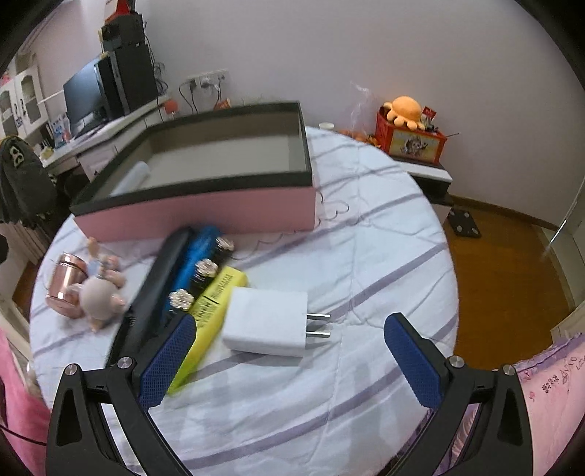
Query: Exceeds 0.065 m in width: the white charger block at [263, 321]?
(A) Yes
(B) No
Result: (B) No
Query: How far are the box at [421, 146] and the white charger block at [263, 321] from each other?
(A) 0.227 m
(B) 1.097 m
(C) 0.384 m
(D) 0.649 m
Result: (B) 1.097 m
